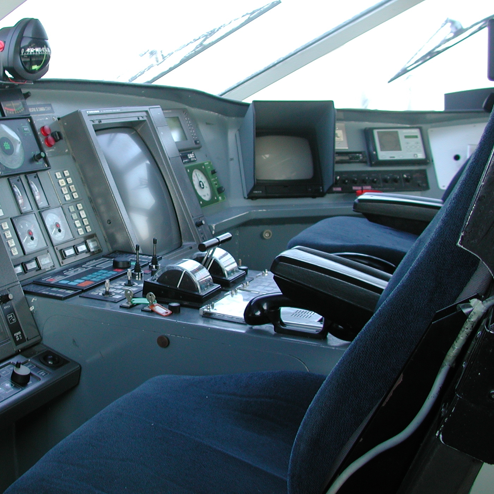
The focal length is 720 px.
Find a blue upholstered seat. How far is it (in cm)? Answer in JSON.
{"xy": [362, 234], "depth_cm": 203.3}
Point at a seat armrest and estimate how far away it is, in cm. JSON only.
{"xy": [330, 286], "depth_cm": 125.3}
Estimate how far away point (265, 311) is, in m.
1.373
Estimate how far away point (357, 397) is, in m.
0.856
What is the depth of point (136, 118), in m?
2.210
